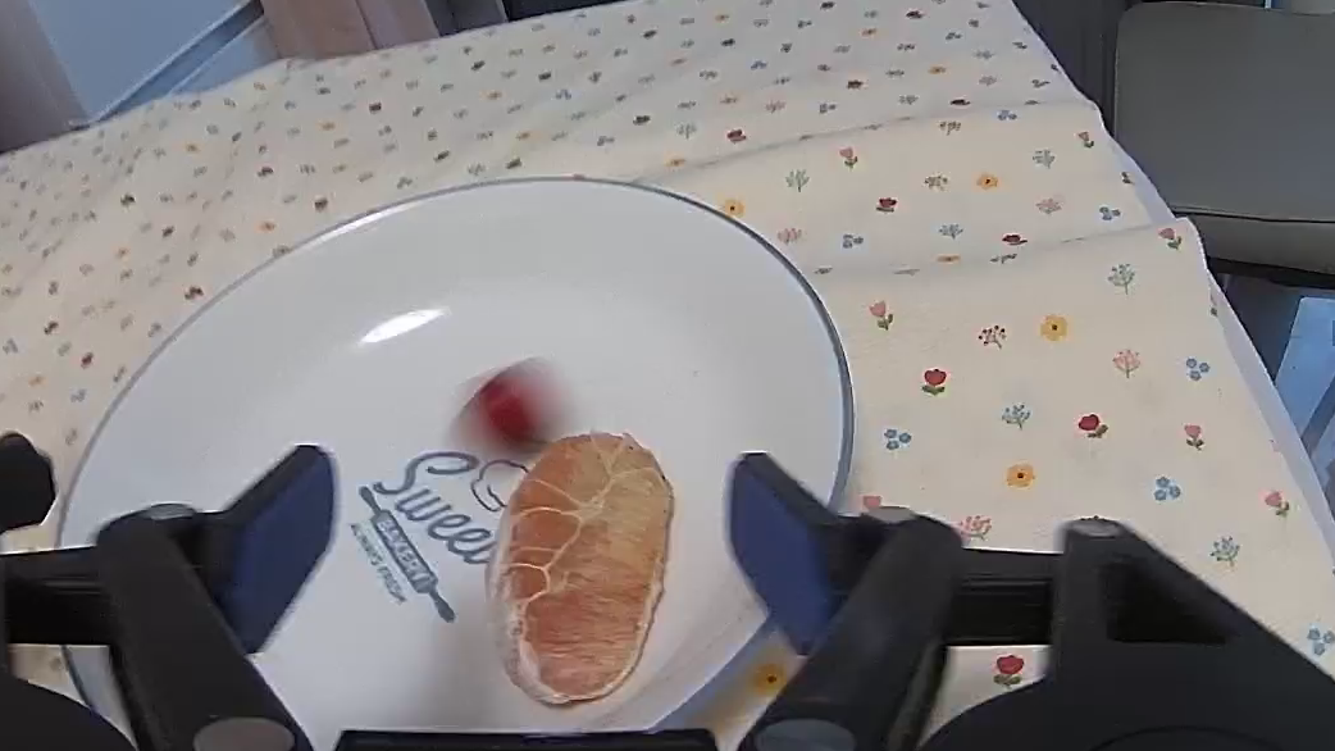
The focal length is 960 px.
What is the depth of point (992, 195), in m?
0.29
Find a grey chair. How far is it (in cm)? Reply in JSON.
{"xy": [1331, 109], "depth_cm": 69.1}
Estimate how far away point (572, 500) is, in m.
0.22
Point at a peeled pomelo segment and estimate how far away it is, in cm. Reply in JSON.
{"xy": [582, 577], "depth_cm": 20.0}
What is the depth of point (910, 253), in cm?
28.3
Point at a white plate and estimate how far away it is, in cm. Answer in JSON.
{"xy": [628, 276], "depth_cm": 27.6}
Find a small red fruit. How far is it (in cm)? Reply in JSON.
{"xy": [506, 400], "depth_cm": 27.2}
